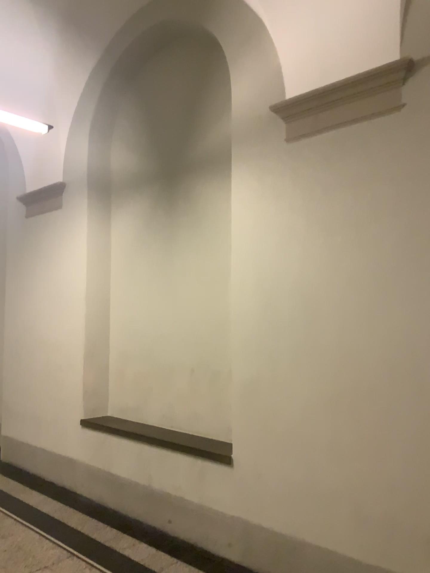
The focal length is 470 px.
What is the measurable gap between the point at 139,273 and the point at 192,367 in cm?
111

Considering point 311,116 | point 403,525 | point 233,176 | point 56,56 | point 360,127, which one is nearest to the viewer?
point 403,525

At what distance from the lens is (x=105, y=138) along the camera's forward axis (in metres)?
4.78

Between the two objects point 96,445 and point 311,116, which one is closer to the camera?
point 311,116

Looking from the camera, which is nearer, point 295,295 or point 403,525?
point 403,525

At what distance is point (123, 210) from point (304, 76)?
90.7 inches

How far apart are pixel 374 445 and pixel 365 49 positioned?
2.28 metres

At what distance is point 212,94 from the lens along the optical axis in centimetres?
399

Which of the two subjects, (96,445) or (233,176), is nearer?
(233,176)

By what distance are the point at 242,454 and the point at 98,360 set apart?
1.94m

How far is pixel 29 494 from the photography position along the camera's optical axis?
437 cm

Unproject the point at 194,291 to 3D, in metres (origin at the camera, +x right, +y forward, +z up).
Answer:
(-0.16, 3.98, -0.09)

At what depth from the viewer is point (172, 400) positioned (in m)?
4.09

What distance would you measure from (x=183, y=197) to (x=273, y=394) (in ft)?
6.34

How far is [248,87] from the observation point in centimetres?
336

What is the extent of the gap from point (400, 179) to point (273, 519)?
2.21 meters

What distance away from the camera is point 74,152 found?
4.86 m

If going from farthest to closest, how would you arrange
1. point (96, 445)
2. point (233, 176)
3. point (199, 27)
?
point (96, 445) > point (199, 27) > point (233, 176)

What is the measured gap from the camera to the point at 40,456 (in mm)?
4887

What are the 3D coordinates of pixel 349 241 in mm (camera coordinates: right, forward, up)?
(796, 2795, 227)

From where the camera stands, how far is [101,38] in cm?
449

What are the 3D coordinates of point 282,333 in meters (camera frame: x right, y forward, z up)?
(0.44, 3.07, -0.34)

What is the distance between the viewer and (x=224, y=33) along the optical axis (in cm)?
362
